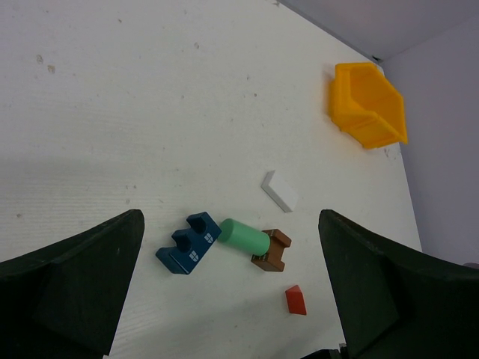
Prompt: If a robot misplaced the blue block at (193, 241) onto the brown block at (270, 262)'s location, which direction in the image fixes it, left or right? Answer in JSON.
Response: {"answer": "left"}

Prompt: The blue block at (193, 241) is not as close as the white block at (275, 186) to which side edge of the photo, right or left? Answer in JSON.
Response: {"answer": "right"}

